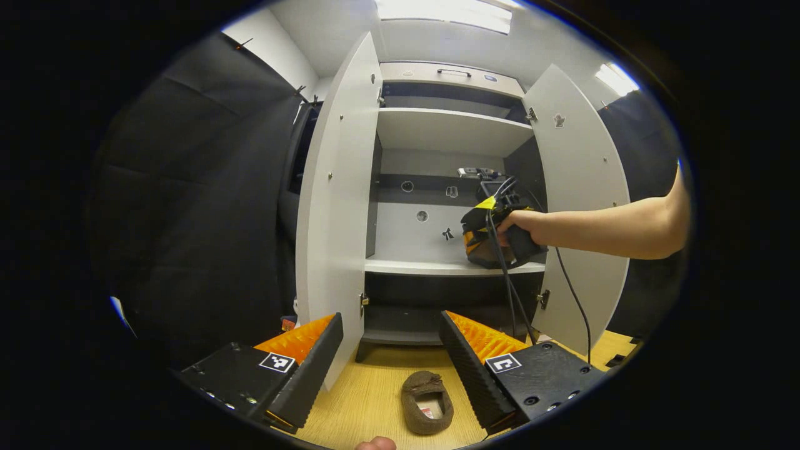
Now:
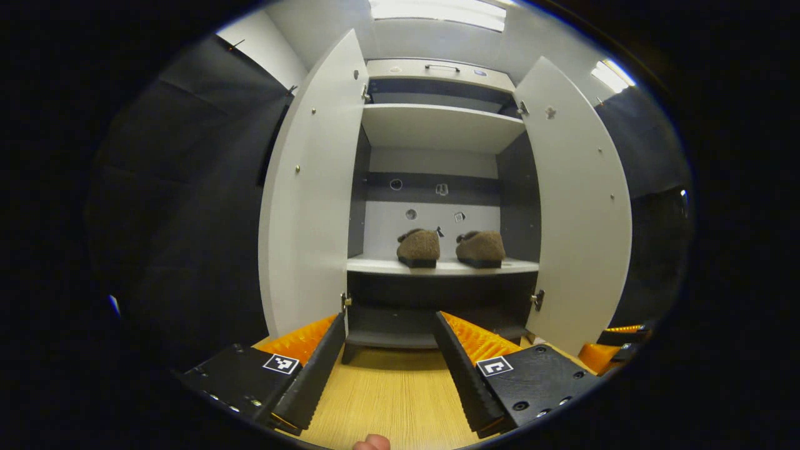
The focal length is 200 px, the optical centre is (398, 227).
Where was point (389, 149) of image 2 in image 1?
[400, 151]
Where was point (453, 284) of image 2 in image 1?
[462, 284]
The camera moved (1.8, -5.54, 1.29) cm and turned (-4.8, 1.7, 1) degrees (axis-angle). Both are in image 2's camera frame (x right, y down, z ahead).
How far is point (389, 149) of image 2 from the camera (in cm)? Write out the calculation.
Same point in image 1: (400, 151)
Lens distortion: too large to triangulate
Depth by eye: about 64.2 cm
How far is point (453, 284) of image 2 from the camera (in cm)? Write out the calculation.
Same point in image 1: (462, 284)
Lens distortion: too large to triangulate
Depth by eye: about 64.1 cm
